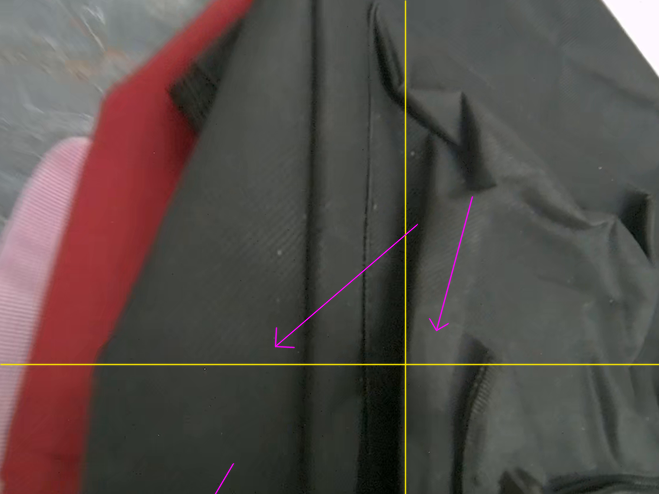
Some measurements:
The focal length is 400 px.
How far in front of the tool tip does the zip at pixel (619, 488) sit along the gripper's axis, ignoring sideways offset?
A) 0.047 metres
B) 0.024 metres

A

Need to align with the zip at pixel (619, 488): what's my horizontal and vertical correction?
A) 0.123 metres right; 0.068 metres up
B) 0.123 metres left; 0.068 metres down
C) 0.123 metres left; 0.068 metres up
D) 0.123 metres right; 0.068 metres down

D

